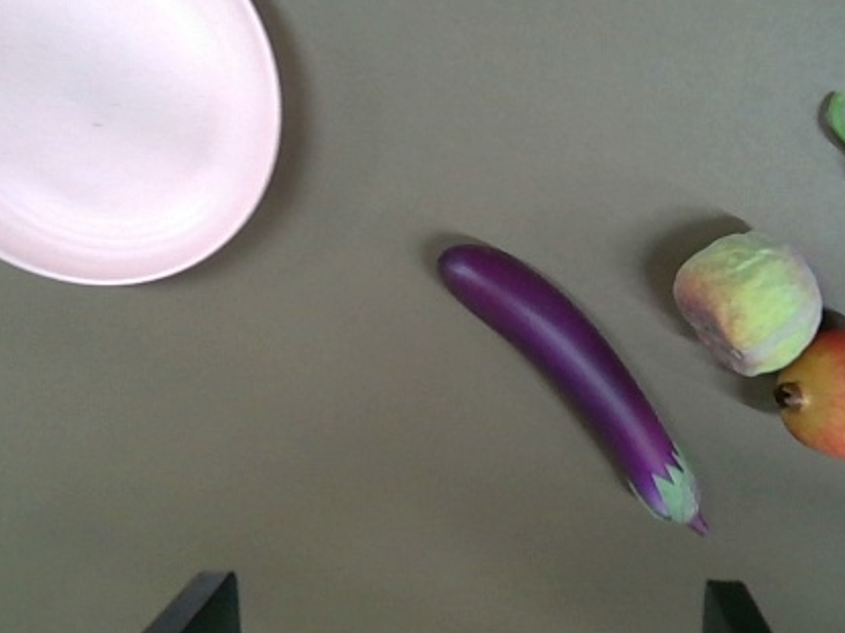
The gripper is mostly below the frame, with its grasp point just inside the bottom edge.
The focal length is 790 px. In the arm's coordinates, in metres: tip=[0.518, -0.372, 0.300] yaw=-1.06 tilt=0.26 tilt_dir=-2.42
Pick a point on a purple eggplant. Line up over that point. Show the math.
Purple eggplant: at (512, 298)
Where the gripper would land: (471, 274)
Gap right in the image ≈ 0.021 m
Gap up in the image ≈ -0.013 m
Image right, in the arm's axes = (cos(yaw), sin(yaw)) = (cos(-1.06), sin(-1.06)) = (0.489, -0.872)
Image up, in the arm's axes = (-sin(yaw), cos(yaw)) = (0.872, 0.489)
Move = gap right · image right + gap up · image up = 0.021 · (0.489, -0.872) + (-0.013) · (0.872, 0.489) = (-0.001, -0.025) m
New position = tip + move = (0.518, -0.372) + (-0.001, -0.025) = (0.517, -0.397) m
Length of the move = √((-0.001)² + (-0.025)²) = 0.025 m
Already lined up (within 0.02 m)? 0.025 ≥ 0.02, so no
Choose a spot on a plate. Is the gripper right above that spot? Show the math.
Plate: at (74, 84)
Where the gripper would land: (471, 274)
Gap right in the image ≈ -0.195 m
Gap up in the image ≈ 0.100 m
Image right, in the arm's axes = (cos(yaw), sin(yaw)) = (cos(-1.06), sin(-1.06)) = (0.489, -0.872)
Image up, in the arm's axes = (-sin(yaw), cos(yaw)) = (0.872, 0.489)
Move = gap right · image right + gap up · image up = -0.195 · (0.489, -0.872) + 0.100 · (0.872, 0.489) = (-0.008, 0.219) m
New position = tip + move = (0.518, -0.372) + (-0.008, 0.219) = (0.510, -0.153) m
Length of the move = √((-0.008)² + 0.219²) = 0.219 m
Lined up (within 0.02 m)? 0.219 ≥ 0.02, so no
